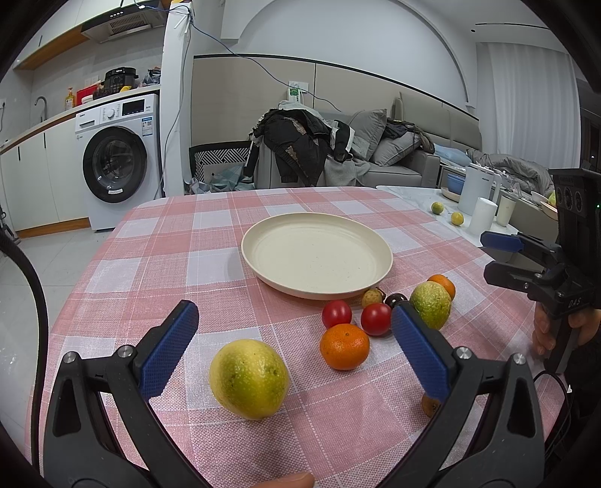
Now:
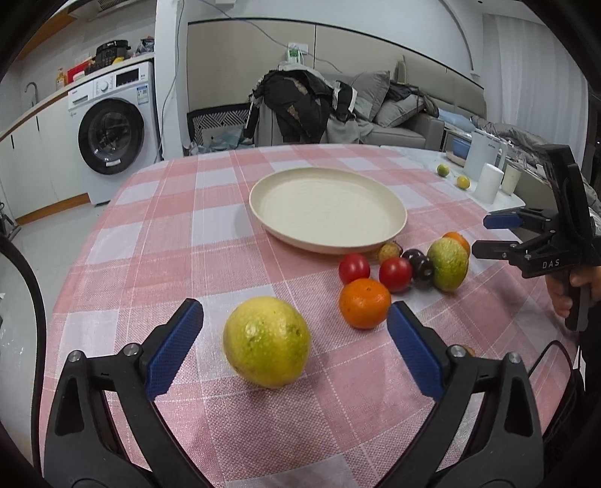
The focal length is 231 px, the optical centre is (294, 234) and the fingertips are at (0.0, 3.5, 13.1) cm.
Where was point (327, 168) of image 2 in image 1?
[319, 214]
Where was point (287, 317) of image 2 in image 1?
[266, 359]
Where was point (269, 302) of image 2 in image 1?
[251, 344]
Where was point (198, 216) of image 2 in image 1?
[193, 257]
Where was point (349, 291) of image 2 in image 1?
[329, 336]
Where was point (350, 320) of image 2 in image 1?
[329, 362]
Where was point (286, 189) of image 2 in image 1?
[278, 234]
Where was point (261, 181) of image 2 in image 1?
[255, 226]
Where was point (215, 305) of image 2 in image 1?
[205, 342]
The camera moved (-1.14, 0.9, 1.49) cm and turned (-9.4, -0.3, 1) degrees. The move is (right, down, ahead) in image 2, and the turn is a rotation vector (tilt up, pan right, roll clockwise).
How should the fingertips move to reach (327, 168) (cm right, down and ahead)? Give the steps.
Same point in image 1: (319, 214)
Lens distortion: small
With the camera's turn undone = (319, 214) rotated by (9.4, 0.3, -1) degrees = (320, 174)
Disparity in x = 320 - 327 = -7 px, too small to triangulate
Depth: about 34.8 cm
Right of the camera: about 5.1 cm
Down from the camera: about -10.3 cm
Offset = (right, down, depth) - fingertips = (5.1, -10.3, 34.8) - (0.0, 3.5, 13.1) = (5.1, -13.8, 21.7) cm
Between the fingers? no
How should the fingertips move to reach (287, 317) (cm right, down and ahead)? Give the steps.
Same point in image 1: (266, 359)
Lens distortion: too large to triangulate
Depth: about 11.7 cm
Right of the camera: about -0.4 cm
Down from the camera: about 4.4 cm
Offset = (right, down, depth) - fingertips = (-0.4, 4.4, 11.7) - (0.0, 3.5, 13.1) = (-0.4, 0.9, -1.4) cm
Between the fingers? yes
